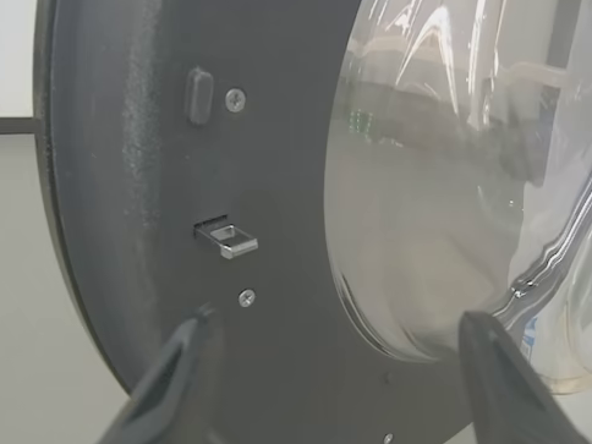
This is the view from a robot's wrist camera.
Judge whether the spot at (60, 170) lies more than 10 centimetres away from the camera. yes
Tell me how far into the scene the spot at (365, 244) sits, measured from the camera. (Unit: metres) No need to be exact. 0.25 metres
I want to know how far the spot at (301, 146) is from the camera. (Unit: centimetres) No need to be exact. 21 centimetres
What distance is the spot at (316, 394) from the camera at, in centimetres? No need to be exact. 28 centimetres
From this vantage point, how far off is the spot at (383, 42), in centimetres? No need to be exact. 21 centimetres
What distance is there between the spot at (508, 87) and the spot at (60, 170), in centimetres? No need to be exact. 16 centimetres
